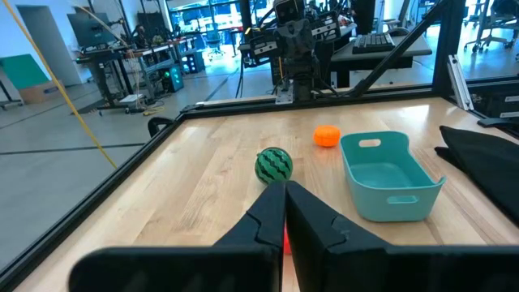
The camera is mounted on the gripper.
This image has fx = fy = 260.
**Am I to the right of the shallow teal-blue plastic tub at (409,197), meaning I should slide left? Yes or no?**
No.

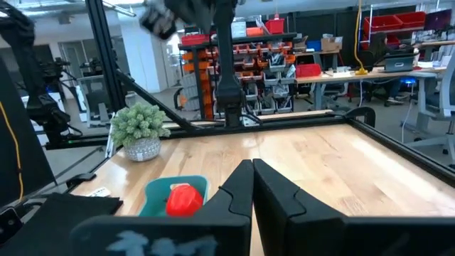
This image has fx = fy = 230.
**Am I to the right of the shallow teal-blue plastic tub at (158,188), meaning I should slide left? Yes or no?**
Yes.

